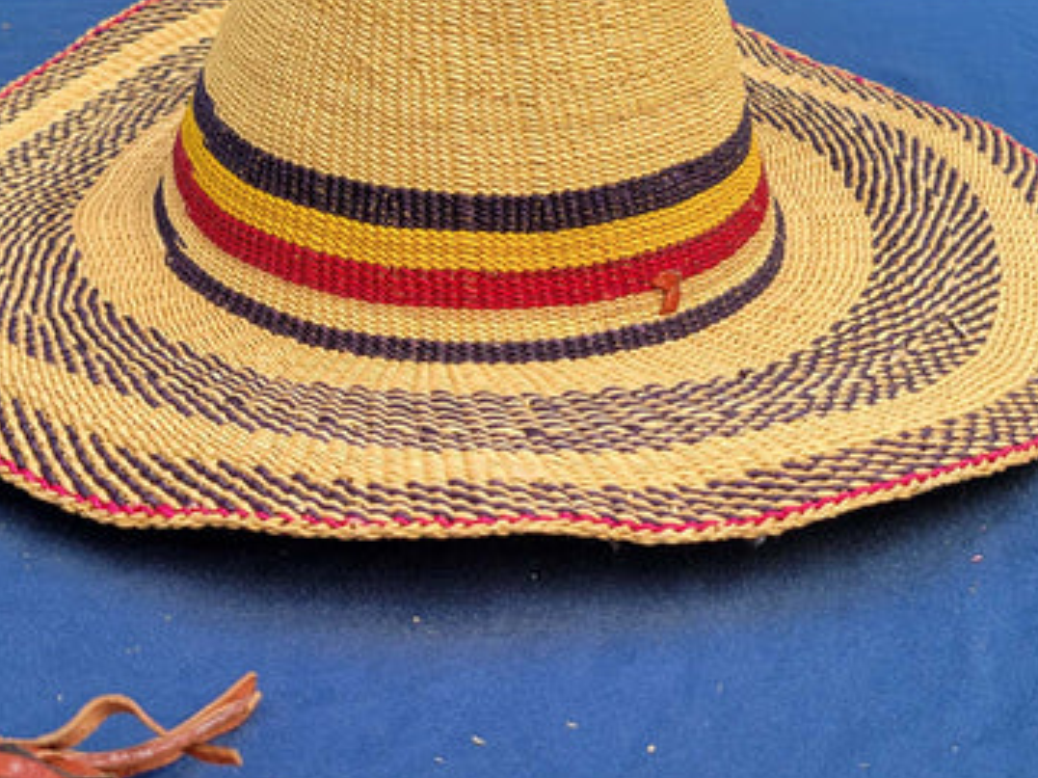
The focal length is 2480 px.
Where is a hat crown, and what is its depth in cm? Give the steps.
Position in the image: (472, 120)
Opposite edges: (183, 125), (750, 120)
Size in the image = √((750 - 183)² + (125 - 120)²) = 567 px
Physical size ≈ 18.3 cm
Depth = focal length · physical size / size in the image = 2480 · 18.3 / 567 = 80.0 cm
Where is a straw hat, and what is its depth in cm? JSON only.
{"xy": [472, 247], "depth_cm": 79.9}
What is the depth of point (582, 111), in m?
0.788
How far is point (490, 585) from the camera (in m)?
0.760
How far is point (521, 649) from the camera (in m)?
0.743
